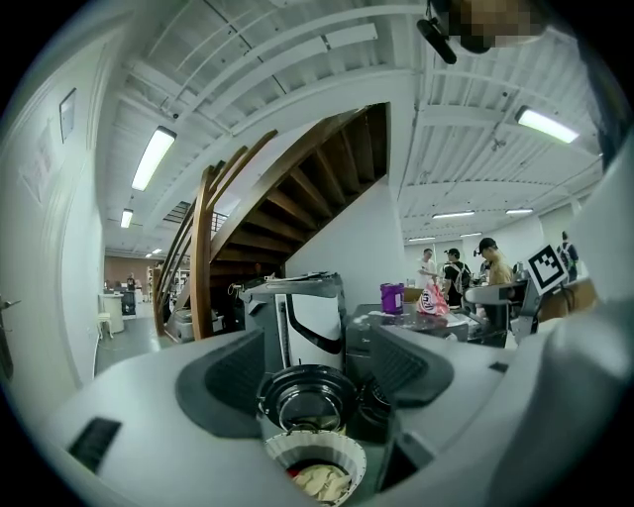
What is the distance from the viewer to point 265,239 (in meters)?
1.759

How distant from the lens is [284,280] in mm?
1049

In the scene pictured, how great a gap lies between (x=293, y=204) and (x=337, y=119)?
2.981 feet

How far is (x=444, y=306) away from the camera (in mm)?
604

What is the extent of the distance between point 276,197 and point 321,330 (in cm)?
112.7

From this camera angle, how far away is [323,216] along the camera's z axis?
2.071 metres

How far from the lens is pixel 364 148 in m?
1.304

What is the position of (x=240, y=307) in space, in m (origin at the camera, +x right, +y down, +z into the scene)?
(-0.927, 0.643, 1.651)

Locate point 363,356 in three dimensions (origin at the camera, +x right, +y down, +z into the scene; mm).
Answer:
(223, 484, 607)

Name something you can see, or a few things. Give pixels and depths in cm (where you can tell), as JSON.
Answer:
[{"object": "wooden staircase", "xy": [287, 199], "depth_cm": 142.6}, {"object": "basket", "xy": [314, 460]}]

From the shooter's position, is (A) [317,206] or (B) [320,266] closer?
(A) [317,206]

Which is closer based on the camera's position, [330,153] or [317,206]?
[330,153]

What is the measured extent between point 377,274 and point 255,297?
1564mm

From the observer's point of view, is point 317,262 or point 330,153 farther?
point 317,262

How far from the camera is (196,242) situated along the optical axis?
3.940ft

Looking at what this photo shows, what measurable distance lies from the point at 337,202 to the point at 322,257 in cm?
81.8

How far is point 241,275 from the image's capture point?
193.9 cm

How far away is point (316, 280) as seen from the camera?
1032mm
